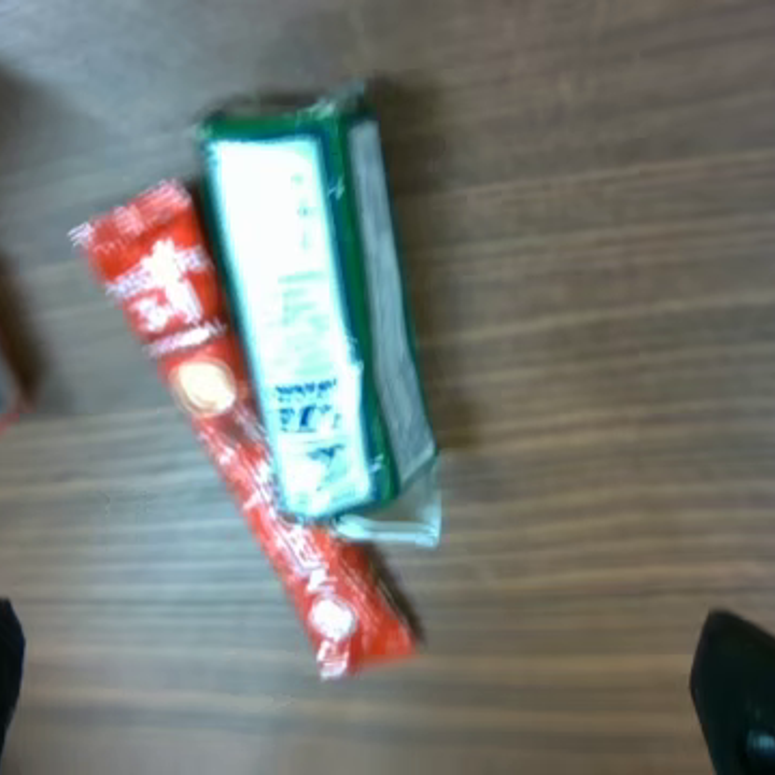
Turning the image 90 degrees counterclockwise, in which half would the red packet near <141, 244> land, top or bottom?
Bottom
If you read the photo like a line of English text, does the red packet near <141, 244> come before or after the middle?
Before
